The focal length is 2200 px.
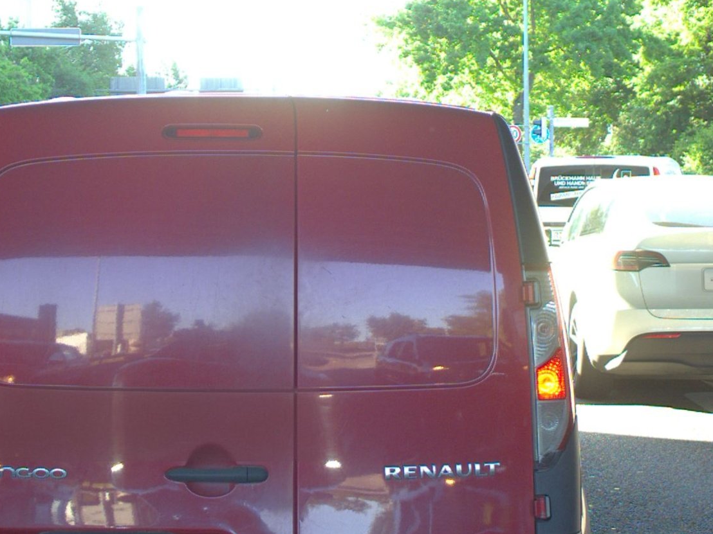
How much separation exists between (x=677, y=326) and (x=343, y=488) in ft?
33.2

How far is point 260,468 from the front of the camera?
16.6ft

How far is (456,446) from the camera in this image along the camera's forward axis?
5131 mm

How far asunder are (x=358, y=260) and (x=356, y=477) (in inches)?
19.6

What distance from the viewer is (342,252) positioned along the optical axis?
5095 mm

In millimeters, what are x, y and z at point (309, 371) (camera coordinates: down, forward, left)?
(238, 5082, 107)

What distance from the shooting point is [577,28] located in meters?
70.1

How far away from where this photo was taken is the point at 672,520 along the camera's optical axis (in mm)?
10383

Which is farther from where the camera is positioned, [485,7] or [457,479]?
[485,7]

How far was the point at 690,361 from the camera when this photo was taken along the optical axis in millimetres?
14965

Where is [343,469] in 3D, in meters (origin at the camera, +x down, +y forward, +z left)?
(0.46, 5.08, 0.03)

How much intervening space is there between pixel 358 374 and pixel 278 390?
191 mm

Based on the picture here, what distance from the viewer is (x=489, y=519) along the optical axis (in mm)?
5131

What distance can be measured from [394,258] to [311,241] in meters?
0.20

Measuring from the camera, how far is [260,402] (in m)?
5.07

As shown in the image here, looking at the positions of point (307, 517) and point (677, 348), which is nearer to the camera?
point (307, 517)

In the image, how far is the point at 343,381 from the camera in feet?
16.7

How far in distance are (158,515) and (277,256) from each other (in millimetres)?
652

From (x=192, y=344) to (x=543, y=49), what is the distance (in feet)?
235

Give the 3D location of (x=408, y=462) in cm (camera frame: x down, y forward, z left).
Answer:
(45, 509, -12)

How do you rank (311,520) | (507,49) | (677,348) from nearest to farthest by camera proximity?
(311,520)
(677,348)
(507,49)

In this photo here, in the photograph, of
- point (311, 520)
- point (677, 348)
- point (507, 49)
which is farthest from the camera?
point (507, 49)
